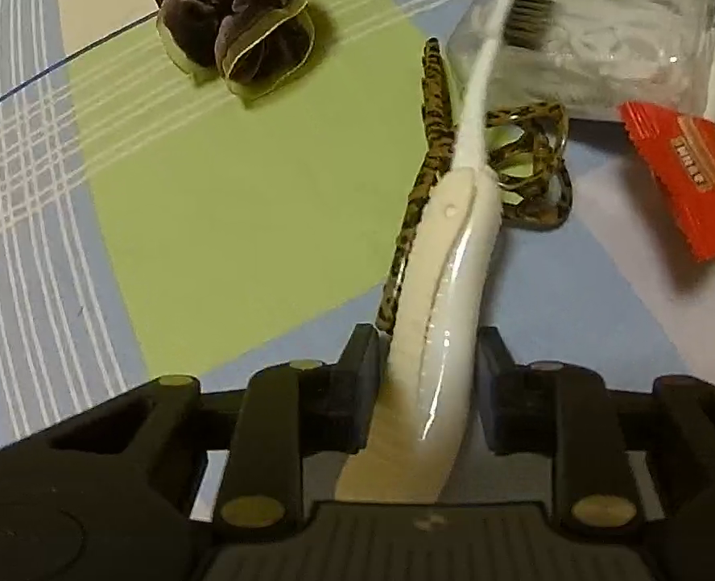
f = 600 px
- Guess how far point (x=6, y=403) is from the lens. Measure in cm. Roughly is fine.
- 18 cm
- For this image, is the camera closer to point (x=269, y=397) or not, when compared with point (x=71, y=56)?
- yes
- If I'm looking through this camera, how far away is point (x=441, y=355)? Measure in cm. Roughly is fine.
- 14 cm
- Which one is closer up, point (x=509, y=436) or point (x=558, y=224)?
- point (x=509, y=436)
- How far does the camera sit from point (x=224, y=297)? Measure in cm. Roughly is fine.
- 19 cm
